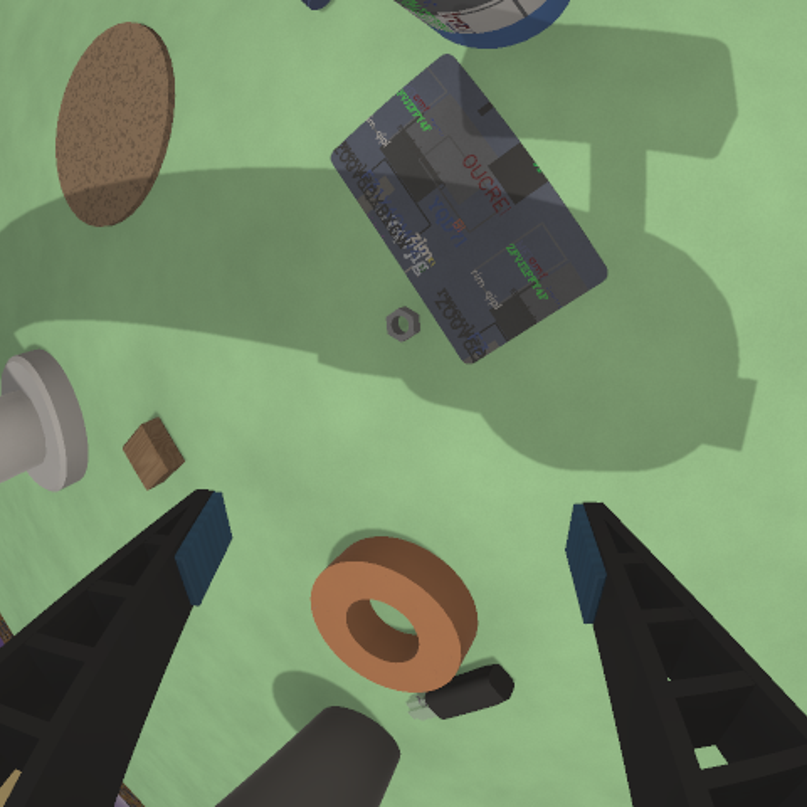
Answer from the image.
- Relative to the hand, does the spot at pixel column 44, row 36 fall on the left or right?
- Left
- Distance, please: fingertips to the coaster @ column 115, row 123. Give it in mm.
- 227 millimeters
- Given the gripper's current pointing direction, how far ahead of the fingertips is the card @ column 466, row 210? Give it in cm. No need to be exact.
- 8 centimeters
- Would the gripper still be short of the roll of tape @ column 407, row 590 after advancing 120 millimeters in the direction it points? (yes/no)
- No
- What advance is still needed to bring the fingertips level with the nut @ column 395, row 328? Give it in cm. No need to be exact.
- 8 centimeters
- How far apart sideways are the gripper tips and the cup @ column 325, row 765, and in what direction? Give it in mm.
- Left by 47 millimeters
